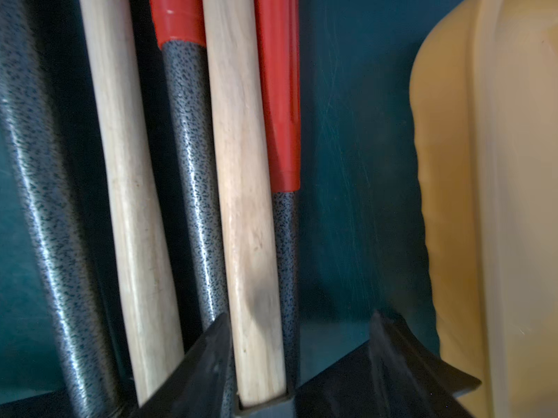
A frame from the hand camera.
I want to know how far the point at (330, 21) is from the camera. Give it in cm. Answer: Around 13.9 cm.
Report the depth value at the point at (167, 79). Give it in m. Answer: Around 0.114 m.
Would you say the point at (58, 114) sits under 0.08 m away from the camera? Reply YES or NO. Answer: NO.
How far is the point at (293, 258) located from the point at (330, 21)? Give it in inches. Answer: Around 5.3 in.
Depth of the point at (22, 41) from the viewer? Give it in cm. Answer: Around 10.7 cm.
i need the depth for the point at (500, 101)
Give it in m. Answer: Around 0.147 m.
